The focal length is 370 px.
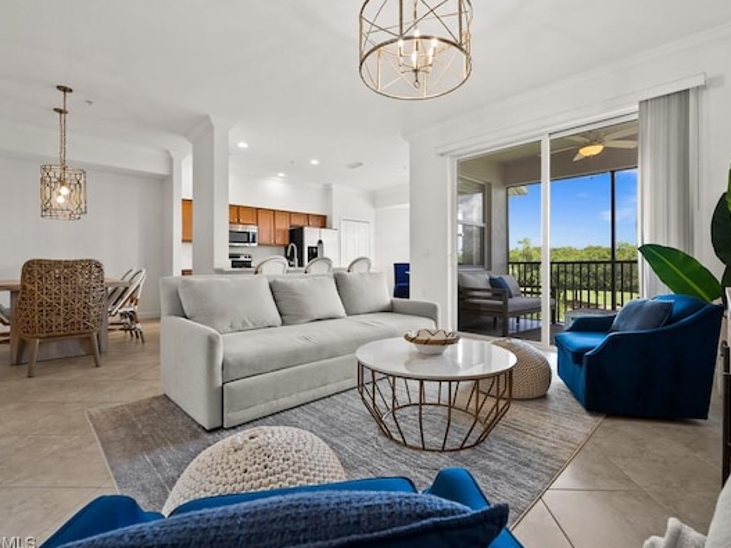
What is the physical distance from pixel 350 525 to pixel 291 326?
2.72 metres

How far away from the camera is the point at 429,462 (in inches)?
69.6

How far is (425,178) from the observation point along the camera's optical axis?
489cm

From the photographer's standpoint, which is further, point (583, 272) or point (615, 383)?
point (583, 272)

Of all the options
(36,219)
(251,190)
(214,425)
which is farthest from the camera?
(251,190)

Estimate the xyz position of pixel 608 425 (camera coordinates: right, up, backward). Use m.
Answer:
(1.41, -0.87, -2.11)

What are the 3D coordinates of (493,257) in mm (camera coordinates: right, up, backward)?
(1654, 218, -4719)

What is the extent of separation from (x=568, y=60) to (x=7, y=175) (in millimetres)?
6905

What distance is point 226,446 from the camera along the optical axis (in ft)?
3.79

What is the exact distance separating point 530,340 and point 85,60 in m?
5.14

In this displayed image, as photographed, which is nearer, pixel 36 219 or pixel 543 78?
pixel 543 78

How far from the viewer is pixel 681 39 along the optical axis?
2.79m

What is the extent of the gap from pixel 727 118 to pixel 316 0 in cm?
315

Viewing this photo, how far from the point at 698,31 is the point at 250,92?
395cm

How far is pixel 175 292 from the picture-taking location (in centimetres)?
274

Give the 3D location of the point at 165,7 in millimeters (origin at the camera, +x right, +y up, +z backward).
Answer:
(-1389, 1869, -2651)

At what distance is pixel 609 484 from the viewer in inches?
61.8

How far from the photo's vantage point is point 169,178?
6.23 meters

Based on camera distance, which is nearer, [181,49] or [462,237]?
[181,49]

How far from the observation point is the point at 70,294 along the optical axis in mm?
3440

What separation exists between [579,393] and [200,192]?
4.68 metres

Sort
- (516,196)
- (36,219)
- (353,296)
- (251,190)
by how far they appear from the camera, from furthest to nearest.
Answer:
1. (251,190)
2. (36,219)
3. (516,196)
4. (353,296)

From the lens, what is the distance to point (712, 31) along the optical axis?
2.67 metres
